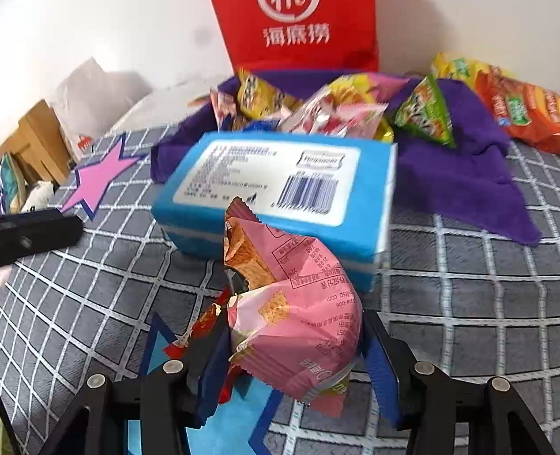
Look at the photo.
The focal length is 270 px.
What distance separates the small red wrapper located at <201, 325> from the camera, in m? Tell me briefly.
The small red wrapper located at <201, 325> sits about 0.156 m away.

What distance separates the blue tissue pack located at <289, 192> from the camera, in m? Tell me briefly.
The blue tissue pack located at <289, 192> sits about 0.153 m away.

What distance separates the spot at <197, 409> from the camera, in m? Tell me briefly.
The spot at <197, 409> sits about 0.060 m away.

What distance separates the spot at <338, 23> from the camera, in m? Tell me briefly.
The spot at <338, 23> sits about 0.282 m away.

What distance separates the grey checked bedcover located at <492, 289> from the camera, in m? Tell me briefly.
The grey checked bedcover located at <492, 289> sits about 0.144 m away.

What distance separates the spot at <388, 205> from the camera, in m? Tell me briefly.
The spot at <388, 205> sits about 0.137 m away.

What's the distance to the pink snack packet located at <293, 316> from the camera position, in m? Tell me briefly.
About 0.092 m from the camera.

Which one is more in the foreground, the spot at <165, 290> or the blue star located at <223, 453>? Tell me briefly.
Pretty sure it's the blue star located at <223, 453>.

